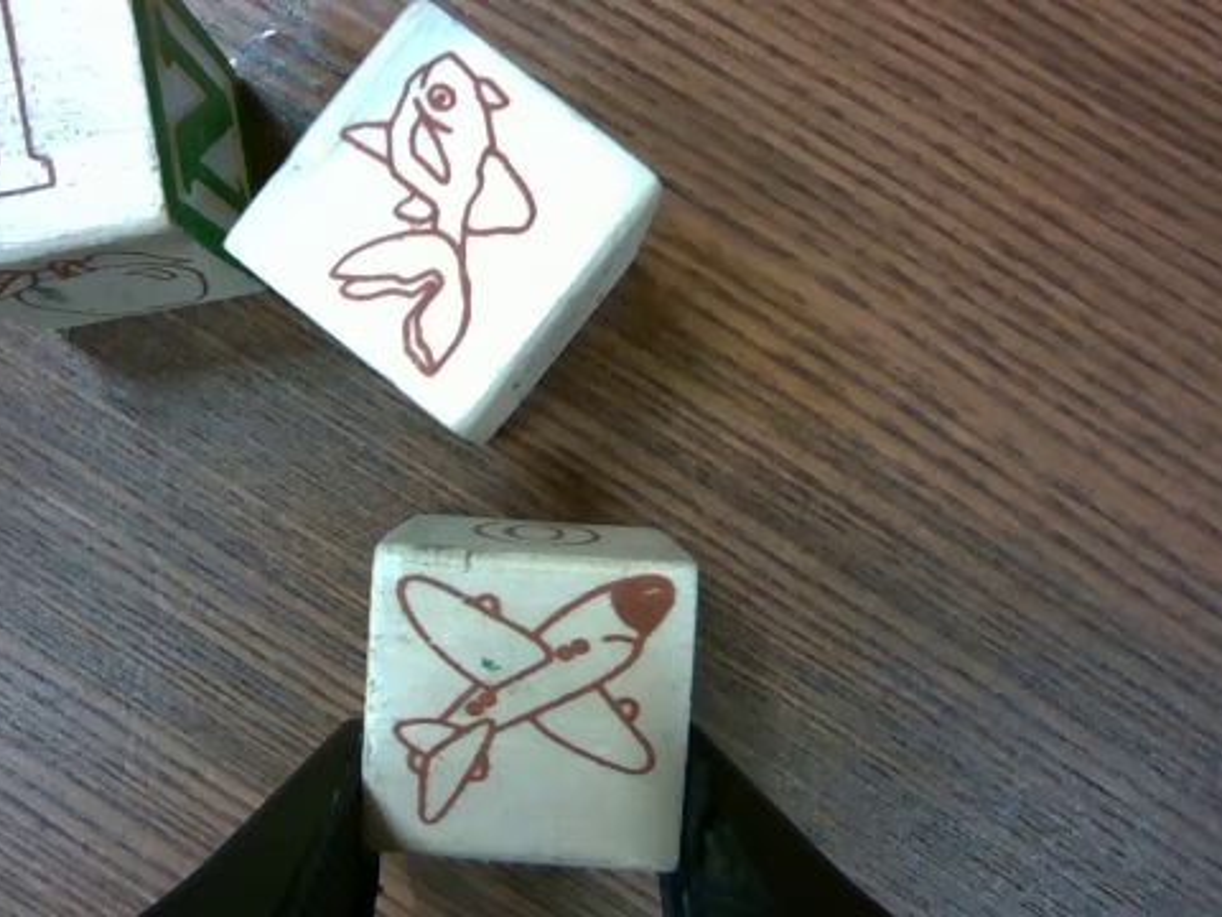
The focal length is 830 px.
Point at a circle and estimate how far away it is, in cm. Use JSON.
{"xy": [548, 538], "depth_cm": 8.9}
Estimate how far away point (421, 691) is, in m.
0.080
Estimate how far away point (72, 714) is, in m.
0.108
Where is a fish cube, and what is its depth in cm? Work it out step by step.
Location: (441, 227)
Opposite edges: (350, 347), (551, 93)
Size in pixels = sqrt((551 - 350)^2 + (347 - 93)^2) = 324 px
True size ≈ 3.0 cm
Depth = focal length * true size / size in pixels = 830 * 3.0 / 324 = 7.7 cm
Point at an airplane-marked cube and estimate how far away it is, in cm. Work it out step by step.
Location: (533, 612)
Opposite edges: (366, 683), (689, 701)
Size in pixels = sqrt((689 - 366)^2 + (701 - 683)^2) = 324 px
True size ≈ 3.1 cm
Depth = focal length * true size / size in pixels = 830 * 3.1 / 324 = 7.9 cm
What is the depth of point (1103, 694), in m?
0.104
